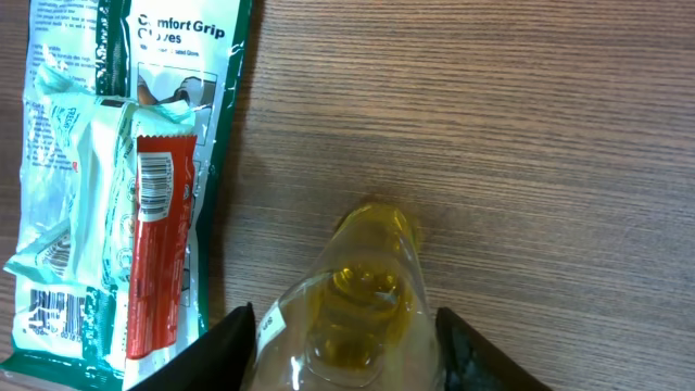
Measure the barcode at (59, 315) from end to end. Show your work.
Real size ≈ 3.4 cm
Edges: (32, 313), (83, 318)
Size in the image = √((83 - 32)² + (318 - 313)²) = 51 px
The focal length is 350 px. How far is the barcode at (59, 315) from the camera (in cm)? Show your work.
Distance from the camera = focal length · real size / size in the image = 350 · 3.4 / 51 = 23.3 cm
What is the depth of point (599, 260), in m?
0.18
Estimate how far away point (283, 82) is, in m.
0.20
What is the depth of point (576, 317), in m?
0.18
